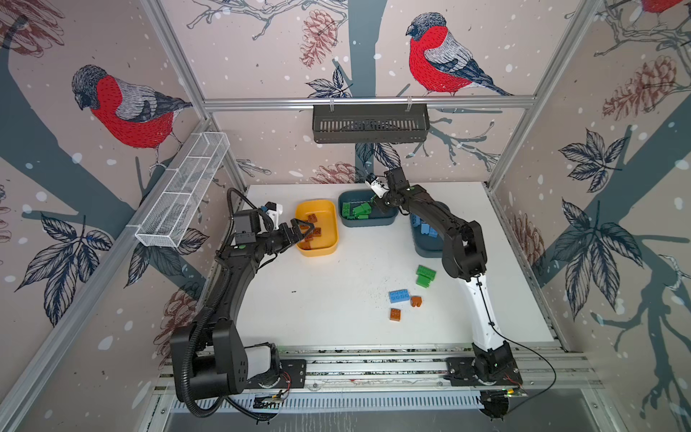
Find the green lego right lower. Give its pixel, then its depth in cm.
(422, 281), 92.6 cm
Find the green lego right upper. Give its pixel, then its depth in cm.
(425, 271), 94.2 cm
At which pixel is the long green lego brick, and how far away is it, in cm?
(346, 206), 114.4 cm
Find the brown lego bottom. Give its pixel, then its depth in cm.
(395, 314), 84.0 cm
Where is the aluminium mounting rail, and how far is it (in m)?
(370, 370), 0.763 m
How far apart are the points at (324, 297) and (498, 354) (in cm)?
53.1
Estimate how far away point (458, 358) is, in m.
0.77
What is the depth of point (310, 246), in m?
1.02
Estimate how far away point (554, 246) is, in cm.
88.3
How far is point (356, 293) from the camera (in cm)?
90.9
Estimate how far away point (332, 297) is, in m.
0.90
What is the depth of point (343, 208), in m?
1.13
